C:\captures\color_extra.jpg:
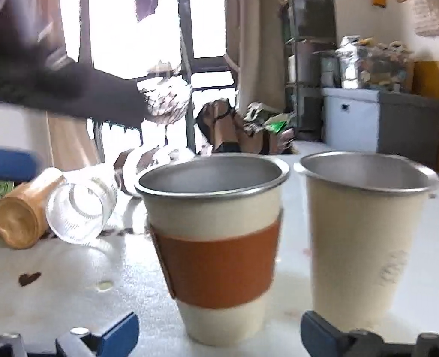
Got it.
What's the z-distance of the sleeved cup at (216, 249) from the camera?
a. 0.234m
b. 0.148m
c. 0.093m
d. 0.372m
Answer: b.
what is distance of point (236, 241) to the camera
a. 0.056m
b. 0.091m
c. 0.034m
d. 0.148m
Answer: d.
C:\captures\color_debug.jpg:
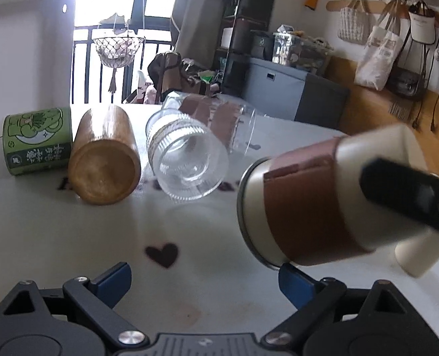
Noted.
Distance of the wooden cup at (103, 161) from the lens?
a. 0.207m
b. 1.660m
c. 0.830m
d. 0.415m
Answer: a.
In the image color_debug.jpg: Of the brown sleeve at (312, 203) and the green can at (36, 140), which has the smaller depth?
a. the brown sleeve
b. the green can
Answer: a.
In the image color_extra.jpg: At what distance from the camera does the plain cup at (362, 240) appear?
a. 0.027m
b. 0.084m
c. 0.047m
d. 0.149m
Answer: d.
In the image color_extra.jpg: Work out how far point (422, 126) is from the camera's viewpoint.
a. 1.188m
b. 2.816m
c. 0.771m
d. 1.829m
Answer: a.
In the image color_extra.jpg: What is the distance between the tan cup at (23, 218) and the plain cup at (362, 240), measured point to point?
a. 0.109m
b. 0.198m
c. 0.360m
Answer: c.
